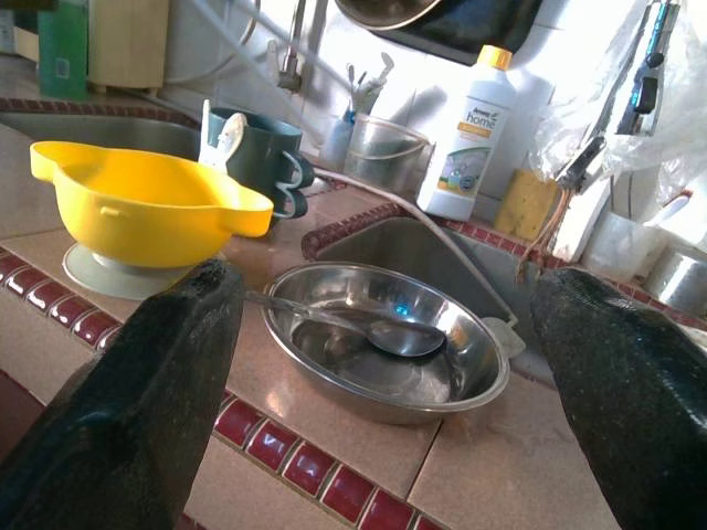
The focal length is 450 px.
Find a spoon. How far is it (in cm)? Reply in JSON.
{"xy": [399, 337], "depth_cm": 30.0}
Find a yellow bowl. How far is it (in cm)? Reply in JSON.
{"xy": [144, 209], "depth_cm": 23.6}
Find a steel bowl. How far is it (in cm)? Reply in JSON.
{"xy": [345, 367], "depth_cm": 27.5}
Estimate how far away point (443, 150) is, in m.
0.612
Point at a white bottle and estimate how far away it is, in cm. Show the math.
Position in the image: (477, 120)
Edge pixels: (439, 216), (503, 49)
Size in the image = √((503 - 439)² + (216 - 49)²) = 179 px
Real size ≈ 23.1 cm
Distance from the camera = focal length · real size / size in the image = 450 · 23.1 / 179 = 58.1 cm
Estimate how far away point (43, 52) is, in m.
0.673
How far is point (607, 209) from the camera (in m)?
0.582
